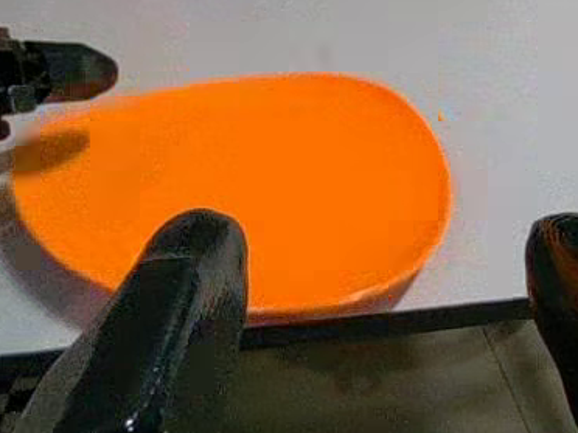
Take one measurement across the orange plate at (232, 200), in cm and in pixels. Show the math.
Actual span ≈ 21.5 cm
Endpoints: (17, 217), (450, 183)
Apparent span = √((450 - 17)² + (217 - 183)²) = 434 px
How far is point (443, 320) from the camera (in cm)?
27.0
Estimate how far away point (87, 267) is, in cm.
27.9
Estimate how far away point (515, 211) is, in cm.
31.8
